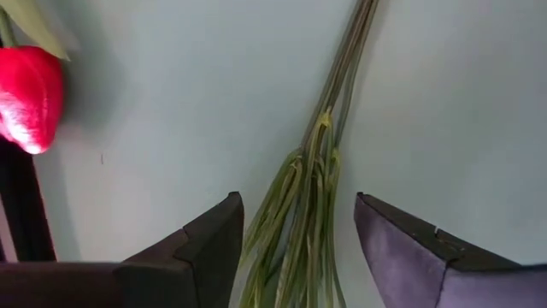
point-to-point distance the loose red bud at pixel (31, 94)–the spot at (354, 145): 13.9 centimetres
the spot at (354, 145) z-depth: 12.6 centimetres
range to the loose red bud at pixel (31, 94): 11.3 centimetres
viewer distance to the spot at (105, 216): 15.1 centimetres
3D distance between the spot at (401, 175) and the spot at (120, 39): 14.5 centimetres
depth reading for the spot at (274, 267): 13.6 centimetres
